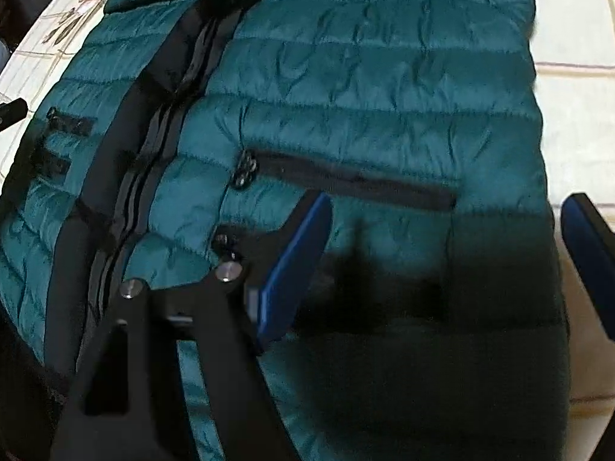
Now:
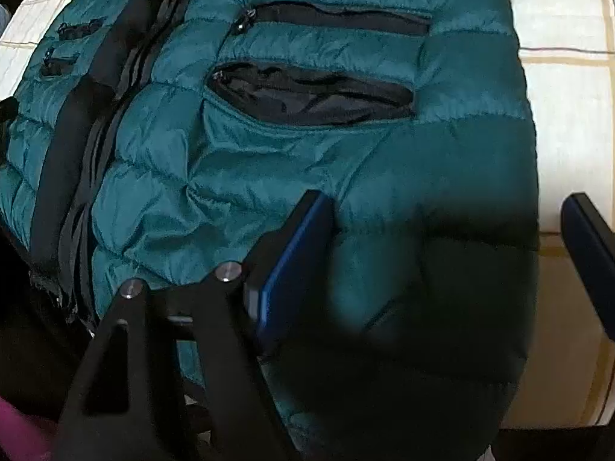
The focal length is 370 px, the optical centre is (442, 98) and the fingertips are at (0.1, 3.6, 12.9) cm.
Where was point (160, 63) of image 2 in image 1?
[156, 208]
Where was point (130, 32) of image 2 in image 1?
[121, 152]
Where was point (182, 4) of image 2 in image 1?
[174, 130]
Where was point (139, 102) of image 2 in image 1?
[141, 256]
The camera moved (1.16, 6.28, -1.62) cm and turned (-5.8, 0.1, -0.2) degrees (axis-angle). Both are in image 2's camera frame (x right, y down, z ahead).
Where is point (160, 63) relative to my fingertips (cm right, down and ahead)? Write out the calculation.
In image 1: (156, 208)
Lens distortion: too large to triangulate
Depth ~ 16.5 cm
Right of the camera ~ -16.2 cm
Down from the camera ~ -2.0 cm
Offset = (right, down, depth) - fingertips = (-16.2, -2.0, 16.5) - (0.1, 3.6, 12.9) = (-16.3, -5.6, 3.6) cm
Is that point where the fingertips would close? no
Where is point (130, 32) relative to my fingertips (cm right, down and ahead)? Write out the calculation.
In image 1: (121, 152)
Lens distortion: too large to triangulate
Depth ~ 18.4 cm
Right of the camera ~ -21.6 cm
Down from the camera ~ -4.6 cm
Offset = (right, down, depth) - fingertips = (-21.6, -4.6, 18.4) - (0.1, 3.6, 12.9) = (-21.7, -8.2, 5.5) cm
Is that point where the fingertips would close? no
